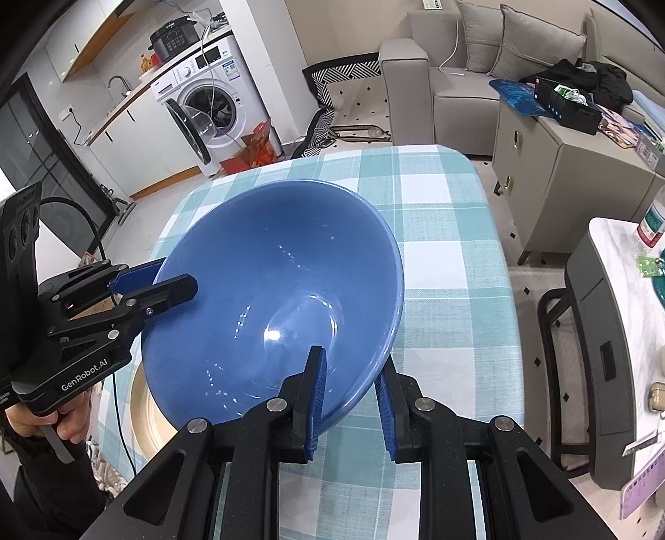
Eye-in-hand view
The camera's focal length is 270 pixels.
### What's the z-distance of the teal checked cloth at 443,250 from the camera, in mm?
319

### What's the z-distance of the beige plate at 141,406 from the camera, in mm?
269

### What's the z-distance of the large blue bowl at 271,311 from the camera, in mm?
199

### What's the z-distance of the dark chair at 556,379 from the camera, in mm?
476

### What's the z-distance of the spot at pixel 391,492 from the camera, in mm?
182

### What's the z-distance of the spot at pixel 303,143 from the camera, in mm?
1375

